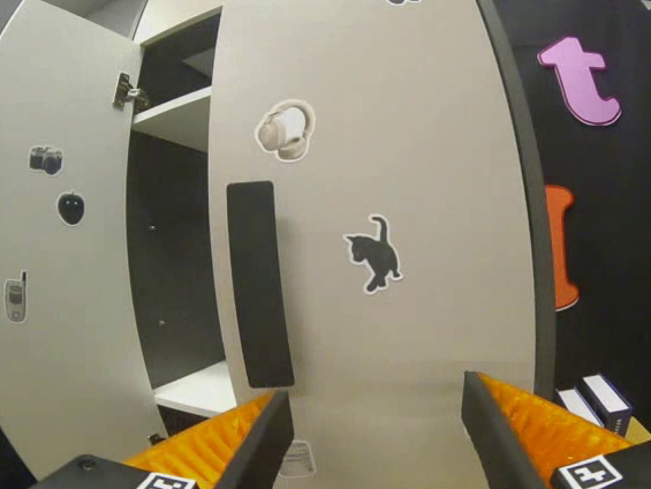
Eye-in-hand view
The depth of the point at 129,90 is 480 mm.
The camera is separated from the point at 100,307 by 441 mm.
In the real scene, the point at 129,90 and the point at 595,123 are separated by 955 mm, point to point.
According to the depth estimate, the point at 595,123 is 647 mm from the camera.
